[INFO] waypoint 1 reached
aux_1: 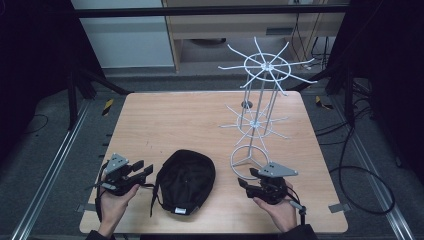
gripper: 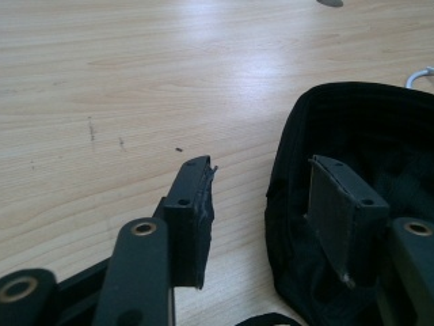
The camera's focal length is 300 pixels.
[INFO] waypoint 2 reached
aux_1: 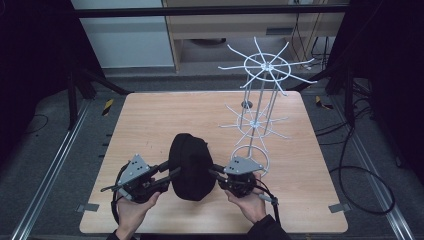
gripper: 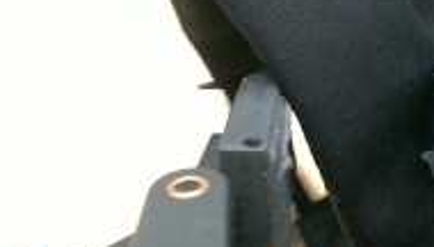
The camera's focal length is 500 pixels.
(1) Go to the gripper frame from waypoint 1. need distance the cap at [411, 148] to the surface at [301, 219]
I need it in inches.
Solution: About 4.6 inches, straight-line.
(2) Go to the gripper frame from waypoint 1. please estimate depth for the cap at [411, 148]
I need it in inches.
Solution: Maybe 9.1 inches.
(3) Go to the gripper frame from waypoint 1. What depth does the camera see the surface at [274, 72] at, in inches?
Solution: That's 12.8 inches.
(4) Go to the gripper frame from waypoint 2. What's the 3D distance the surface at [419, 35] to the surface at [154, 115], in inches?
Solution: Roughly 10.2 inches.
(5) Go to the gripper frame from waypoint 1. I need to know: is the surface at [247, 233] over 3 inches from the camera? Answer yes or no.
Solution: Yes
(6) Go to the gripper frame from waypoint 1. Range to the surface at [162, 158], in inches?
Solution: Maybe 9.2 inches.
